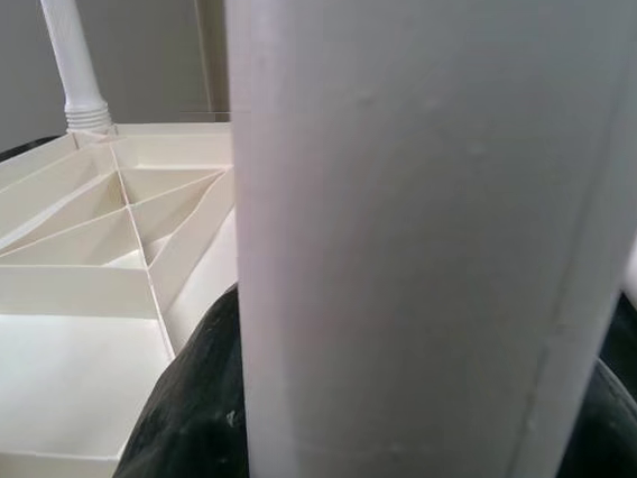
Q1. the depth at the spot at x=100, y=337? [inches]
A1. 9.0in

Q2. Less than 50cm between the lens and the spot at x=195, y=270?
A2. yes

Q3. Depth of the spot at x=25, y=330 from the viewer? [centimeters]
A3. 23.2cm

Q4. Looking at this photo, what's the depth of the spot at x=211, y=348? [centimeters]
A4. 6.6cm

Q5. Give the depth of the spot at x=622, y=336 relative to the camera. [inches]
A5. 9.1in

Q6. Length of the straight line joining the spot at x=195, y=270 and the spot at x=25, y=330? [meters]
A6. 0.095m

